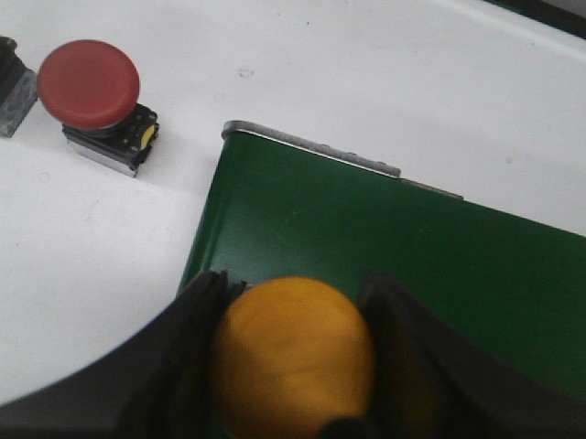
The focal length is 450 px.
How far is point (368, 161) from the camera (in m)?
0.198
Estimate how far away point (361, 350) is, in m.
0.103
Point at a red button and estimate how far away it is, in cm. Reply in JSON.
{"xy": [88, 84], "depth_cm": 17.8}
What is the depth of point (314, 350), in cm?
9.8
